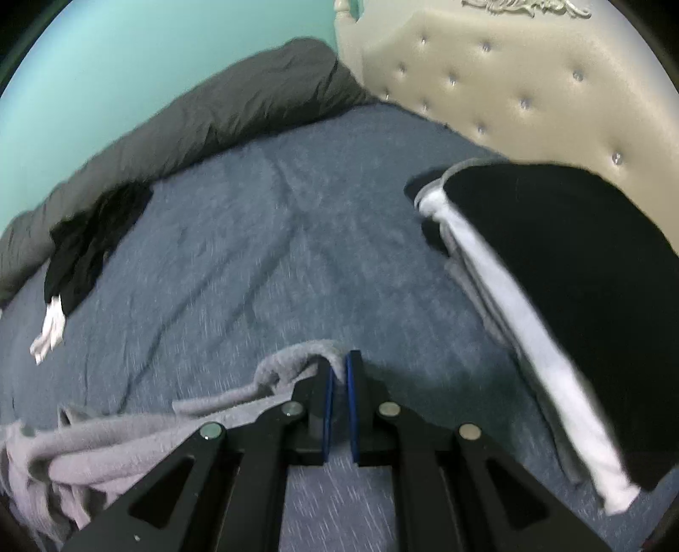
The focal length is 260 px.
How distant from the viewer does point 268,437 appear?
0.207 ft

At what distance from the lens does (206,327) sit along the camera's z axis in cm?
30.6

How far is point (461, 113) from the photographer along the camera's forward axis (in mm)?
441

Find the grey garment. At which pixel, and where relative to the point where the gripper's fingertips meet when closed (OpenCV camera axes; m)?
(293,361), offset (-0.031, 0.010, 0.039)

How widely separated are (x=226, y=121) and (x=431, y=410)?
783 millimetres

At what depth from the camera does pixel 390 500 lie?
173mm

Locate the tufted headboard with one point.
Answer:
(531, 85)

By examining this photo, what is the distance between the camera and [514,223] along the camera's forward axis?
18.5 centimetres

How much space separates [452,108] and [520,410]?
0.609 meters

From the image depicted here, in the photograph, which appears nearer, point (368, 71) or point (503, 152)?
point (503, 152)

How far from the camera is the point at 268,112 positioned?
0.579 meters

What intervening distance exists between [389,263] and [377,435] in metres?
0.277

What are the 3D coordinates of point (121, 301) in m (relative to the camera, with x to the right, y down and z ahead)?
(-0.391, 0.019, 0.351)

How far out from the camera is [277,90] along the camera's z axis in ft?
1.799

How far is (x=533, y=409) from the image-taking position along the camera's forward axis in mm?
190

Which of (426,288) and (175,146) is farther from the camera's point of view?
(175,146)

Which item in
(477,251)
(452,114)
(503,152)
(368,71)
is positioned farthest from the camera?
(368,71)

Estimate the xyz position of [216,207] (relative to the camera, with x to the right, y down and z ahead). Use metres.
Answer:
(-0.246, -0.168, 0.468)

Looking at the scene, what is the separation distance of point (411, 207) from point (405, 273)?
0.133 m
